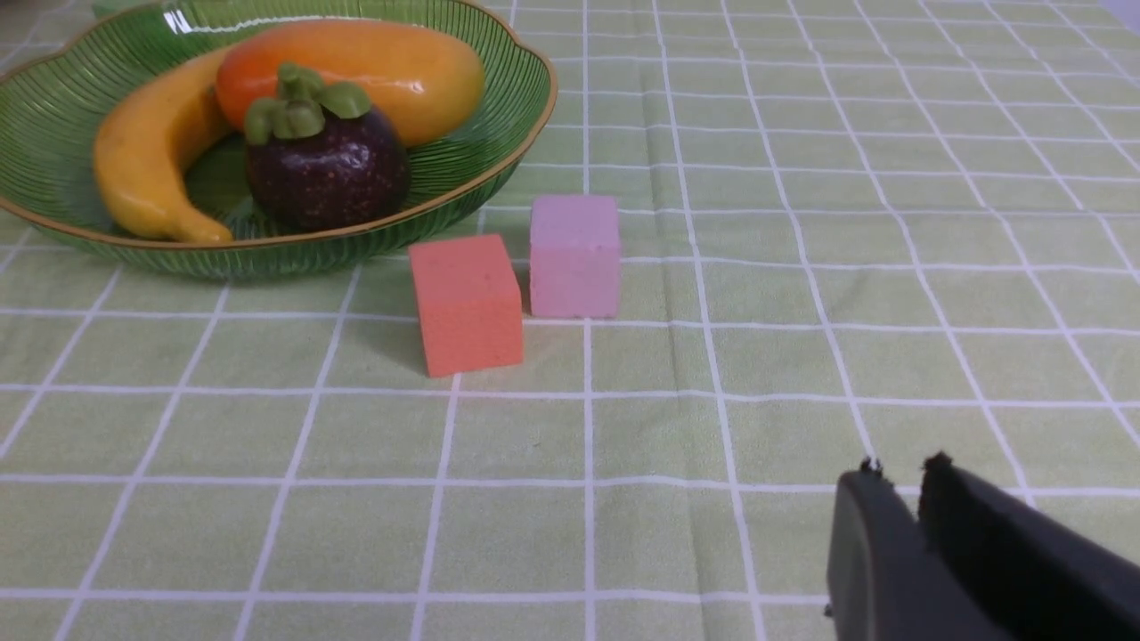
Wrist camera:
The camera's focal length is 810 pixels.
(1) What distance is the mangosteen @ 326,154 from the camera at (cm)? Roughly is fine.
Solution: 31 cm
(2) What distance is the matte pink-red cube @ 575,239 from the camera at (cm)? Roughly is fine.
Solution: 30 cm
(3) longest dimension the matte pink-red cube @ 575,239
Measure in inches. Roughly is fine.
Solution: 2 in
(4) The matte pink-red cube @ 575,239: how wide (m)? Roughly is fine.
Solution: 0.03 m
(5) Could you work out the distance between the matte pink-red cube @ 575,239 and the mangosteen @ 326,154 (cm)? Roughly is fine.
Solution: 10 cm
